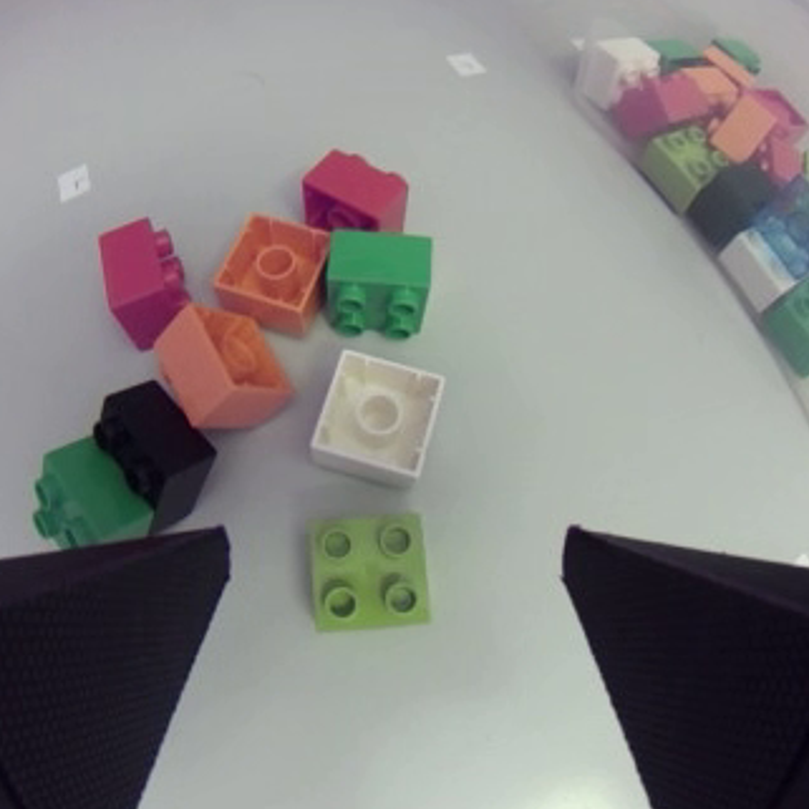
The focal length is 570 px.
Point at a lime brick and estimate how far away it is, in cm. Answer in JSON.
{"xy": [371, 570], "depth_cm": 15.0}
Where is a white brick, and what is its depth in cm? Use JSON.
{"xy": [381, 417], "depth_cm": 17.1}
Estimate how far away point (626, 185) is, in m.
0.236
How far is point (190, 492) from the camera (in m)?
0.156
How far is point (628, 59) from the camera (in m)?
0.204
